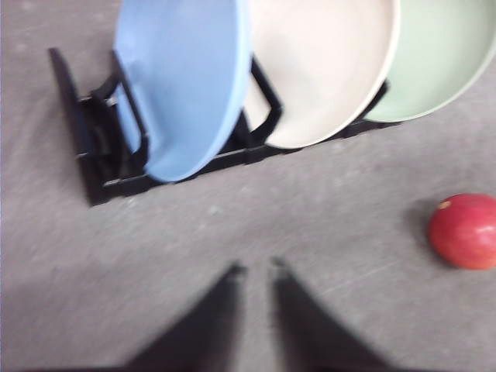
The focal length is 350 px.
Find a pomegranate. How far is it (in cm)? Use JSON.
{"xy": [462, 224], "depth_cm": 35.9}
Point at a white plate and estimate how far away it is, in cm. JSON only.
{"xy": [324, 52], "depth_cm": 36.6}
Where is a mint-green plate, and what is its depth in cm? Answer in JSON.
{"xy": [446, 46], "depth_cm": 41.4}
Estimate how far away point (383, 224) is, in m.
0.397
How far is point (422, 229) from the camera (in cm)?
40.8
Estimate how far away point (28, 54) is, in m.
0.399
